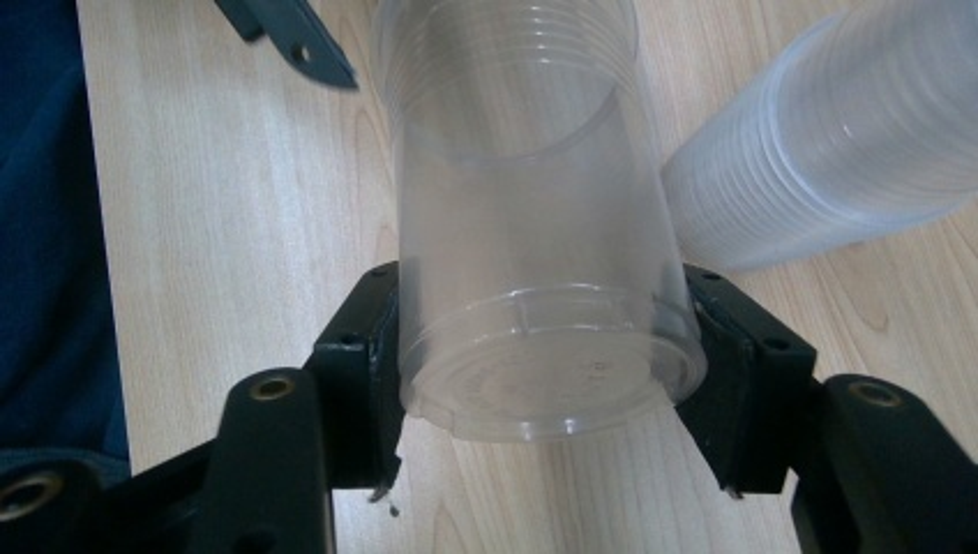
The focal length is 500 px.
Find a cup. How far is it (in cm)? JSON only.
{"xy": [552, 333], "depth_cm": 6.9}
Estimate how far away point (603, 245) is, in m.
0.074
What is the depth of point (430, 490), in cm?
21.9
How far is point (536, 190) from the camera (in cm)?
7.7
